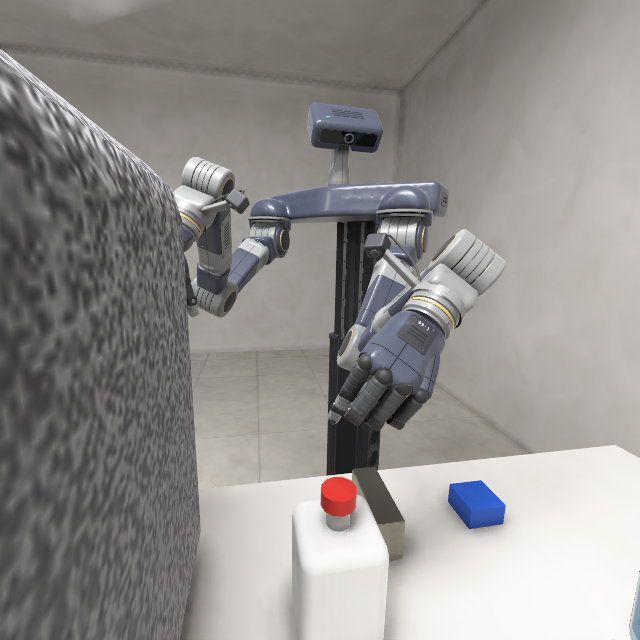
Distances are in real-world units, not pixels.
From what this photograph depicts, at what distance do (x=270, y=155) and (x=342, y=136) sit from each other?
11.823ft

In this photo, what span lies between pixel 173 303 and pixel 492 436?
107.41 inches

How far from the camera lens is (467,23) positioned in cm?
285.9

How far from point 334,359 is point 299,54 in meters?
3.626

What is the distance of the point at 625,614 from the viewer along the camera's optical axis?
0.396m

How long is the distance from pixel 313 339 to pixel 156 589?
171.04 inches

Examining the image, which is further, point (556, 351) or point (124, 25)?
point (124, 25)

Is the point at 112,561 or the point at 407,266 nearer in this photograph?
the point at 112,561

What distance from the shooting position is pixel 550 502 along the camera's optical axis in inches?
22.58

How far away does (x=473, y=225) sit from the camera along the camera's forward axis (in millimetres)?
2832

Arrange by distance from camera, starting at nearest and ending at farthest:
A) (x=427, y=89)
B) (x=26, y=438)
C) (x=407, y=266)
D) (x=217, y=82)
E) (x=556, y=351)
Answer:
1. (x=26, y=438)
2. (x=407, y=266)
3. (x=556, y=351)
4. (x=427, y=89)
5. (x=217, y=82)

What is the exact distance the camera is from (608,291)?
175.8 cm

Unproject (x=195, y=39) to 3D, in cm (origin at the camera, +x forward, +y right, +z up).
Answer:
(320.2, -117.8, 265.4)

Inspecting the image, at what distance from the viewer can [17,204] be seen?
0.109 meters

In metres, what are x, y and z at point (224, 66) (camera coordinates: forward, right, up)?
(3.665, -1.034, 2.745)

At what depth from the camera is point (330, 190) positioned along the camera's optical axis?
0.875 m

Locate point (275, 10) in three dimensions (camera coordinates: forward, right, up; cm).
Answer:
(279.4, -36.7, 255.6)

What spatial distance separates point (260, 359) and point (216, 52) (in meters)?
3.272

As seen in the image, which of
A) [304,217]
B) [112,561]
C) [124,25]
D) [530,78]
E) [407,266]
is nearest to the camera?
[112,561]

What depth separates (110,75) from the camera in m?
3.587

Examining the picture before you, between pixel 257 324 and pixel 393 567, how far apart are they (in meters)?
4.069

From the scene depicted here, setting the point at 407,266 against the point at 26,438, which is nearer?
the point at 26,438

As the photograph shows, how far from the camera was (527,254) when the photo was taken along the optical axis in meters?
2.276
